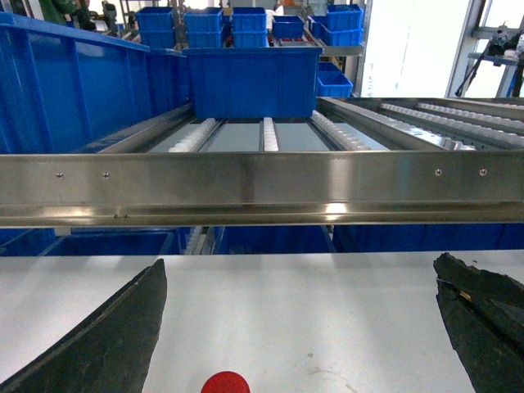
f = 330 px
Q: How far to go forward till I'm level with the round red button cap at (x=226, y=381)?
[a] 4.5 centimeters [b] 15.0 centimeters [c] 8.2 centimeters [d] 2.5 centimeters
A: c
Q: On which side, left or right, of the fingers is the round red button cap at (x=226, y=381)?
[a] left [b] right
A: a
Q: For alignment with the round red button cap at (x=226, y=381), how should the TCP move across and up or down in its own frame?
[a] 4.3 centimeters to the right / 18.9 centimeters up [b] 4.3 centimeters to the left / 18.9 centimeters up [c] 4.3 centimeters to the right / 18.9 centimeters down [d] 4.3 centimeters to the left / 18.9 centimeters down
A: d
